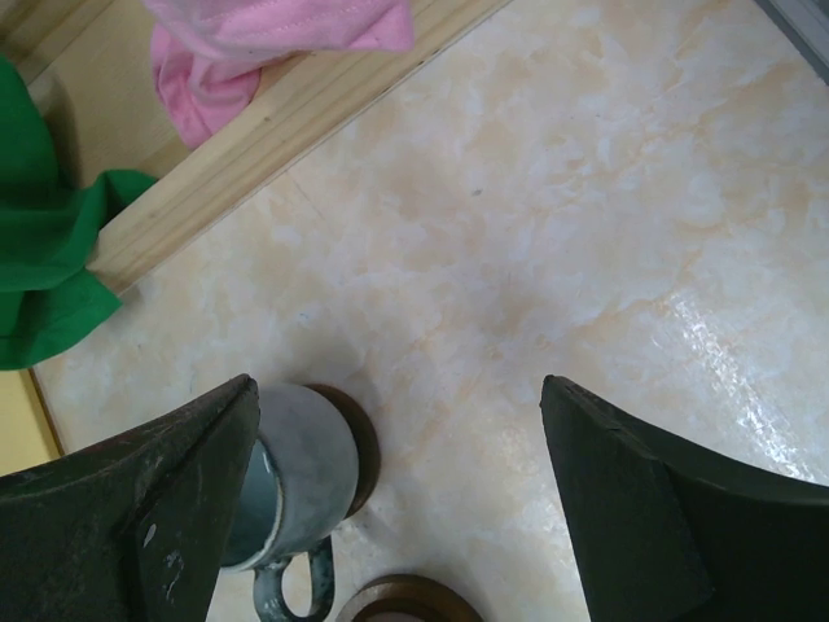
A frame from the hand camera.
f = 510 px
Input: How far is the grey-blue cup seen at (303,467) beyond where the jaws currently end, along the gripper axis in centimetres? Use a full sentence.
Output: The remaining forward travel before the fingers are even with the grey-blue cup seen at (303,467) is 2 cm.
Input: Sideways, where's the brown coaster seen at (360,426) compared to the fingertips in centimetres? Use a full sentence.
Output: Lining my fingers up with the brown coaster seen at (360,426) takes a sideways move of 3 cm left.
Input: left or right of the jaws: the grey-blue cup seen at (303,467)
Use a full sentence.
Output: The lateral correction needed for the grey-blue cup seen at (303,467) is to the left.
Input: Tool tip moves 6 cm along its heading. Still short of the brown coaster seen at (360,426) afterwards?
Output: yep
